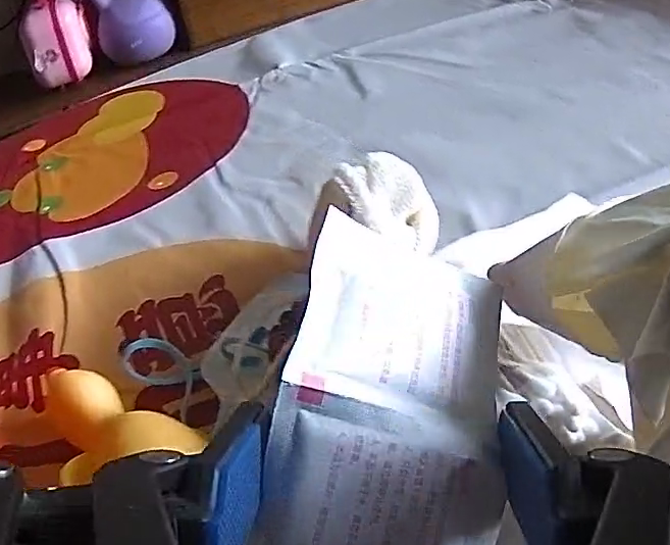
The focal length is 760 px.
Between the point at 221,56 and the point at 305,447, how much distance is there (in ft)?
1.729

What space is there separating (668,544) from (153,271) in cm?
32.4

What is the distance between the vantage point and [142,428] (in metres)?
0.235

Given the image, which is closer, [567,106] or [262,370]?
[262,370]

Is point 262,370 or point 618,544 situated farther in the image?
point 262,370

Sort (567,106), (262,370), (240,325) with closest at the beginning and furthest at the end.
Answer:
(262,370), (240,325), (567,106)

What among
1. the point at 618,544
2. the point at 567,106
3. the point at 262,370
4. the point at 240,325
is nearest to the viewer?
the point at 618,544

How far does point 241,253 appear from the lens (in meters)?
0.369

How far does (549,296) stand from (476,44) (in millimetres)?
404

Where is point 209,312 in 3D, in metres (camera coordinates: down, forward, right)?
(0.018, 0.337, -0.056)

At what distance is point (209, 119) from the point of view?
0.502 meters

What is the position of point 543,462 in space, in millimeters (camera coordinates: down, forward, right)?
(29, 109, 31)

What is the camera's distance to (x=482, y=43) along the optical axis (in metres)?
0.524

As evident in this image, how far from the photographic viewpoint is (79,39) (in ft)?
5.166

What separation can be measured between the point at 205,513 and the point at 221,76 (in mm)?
511

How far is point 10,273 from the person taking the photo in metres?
0.399

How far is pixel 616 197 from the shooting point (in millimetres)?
326

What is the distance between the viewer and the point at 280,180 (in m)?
0.420

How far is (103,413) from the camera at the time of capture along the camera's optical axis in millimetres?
260

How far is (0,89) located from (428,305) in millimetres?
1836

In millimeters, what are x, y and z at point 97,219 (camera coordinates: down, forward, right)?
(-29, 426, -137)

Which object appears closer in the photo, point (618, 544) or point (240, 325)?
point (618, 544)
